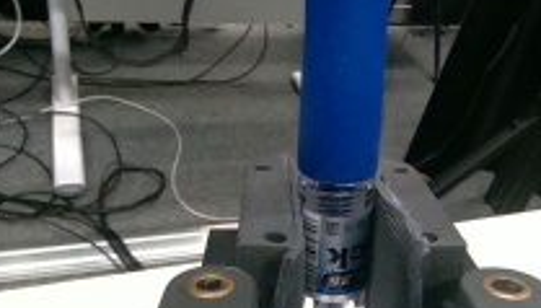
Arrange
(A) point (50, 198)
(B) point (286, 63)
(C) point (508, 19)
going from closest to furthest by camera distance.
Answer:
(C) point (508, 19) → (A) point (50, 198) → (B) point (286, 63)

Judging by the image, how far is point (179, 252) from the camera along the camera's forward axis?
4.025 ft

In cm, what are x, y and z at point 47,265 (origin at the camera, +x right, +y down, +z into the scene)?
(-45.6, 23.0, 115.1)

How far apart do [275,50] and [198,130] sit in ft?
1.98

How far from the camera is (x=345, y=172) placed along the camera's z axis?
0.10 metres

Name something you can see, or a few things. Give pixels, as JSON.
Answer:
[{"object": "blue pen", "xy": [348, 32]}]

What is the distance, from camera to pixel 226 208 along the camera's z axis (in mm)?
1362

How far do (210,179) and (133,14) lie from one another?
1.532 feet

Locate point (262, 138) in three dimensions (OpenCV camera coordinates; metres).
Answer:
(-0.021, -0.042, 1.610)

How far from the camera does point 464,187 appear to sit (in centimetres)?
151.5

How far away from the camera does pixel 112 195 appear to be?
4.398 feet

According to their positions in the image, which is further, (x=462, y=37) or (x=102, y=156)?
(x=102, y=156)

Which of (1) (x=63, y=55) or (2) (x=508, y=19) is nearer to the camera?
(2) (x=508, y=19)

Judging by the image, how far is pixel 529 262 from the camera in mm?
421

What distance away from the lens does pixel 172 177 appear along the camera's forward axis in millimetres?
1422

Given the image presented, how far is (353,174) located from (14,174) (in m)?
1.39

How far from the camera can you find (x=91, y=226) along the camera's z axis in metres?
1.25

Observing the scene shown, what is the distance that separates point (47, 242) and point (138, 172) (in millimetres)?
298
